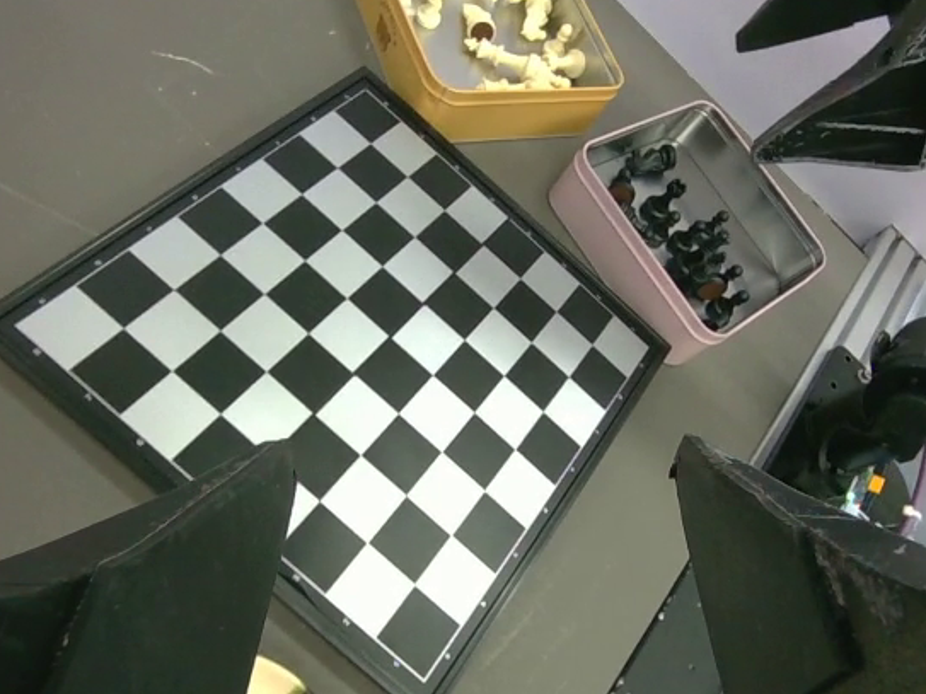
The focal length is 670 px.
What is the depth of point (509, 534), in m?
0.40
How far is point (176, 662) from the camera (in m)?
0.09
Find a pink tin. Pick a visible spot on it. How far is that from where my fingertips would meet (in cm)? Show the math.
Where the fingertips would meet: at (482, 457), depth ≈ 14.9 cm
Pink tin: at (778, 251), depth ≈ 60.2 cm
Forward = object depth - fingertip depth = 60.2 - 14.9 = 45.3 cm
Right of the fingertips ≈ 27.2 cm
Down from the fingertips ≈ -12.8 cm
Total distance = √(forward² + right² + down²) = √(45.3² + 27.2² + (-12.8)²) = 54.4 cm
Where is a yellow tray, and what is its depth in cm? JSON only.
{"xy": [428, 67], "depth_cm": 47.2}
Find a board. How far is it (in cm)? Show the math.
Pixel: (338, 294)
Edge pixels: (166, 196), (547, 529)
Apparent size = √((547 - 166)² + (529 - 196)²) = 506 px
True size ≈ 30.9 cm
Distance = focal length × true size / apparent size = 670 × 30.9 / 506 = 40.9 cm
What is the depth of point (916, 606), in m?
0.07
